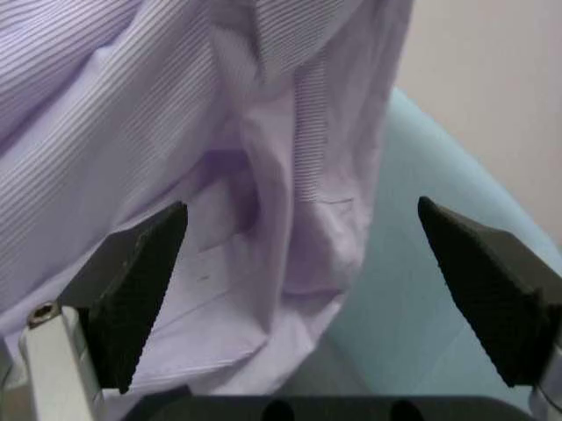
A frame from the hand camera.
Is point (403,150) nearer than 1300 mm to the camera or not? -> Yes.
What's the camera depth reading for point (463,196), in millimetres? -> 486 mm.
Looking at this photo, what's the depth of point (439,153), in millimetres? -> 496 mm.
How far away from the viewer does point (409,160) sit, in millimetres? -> 510 mm.
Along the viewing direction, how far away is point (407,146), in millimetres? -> 509 mm.
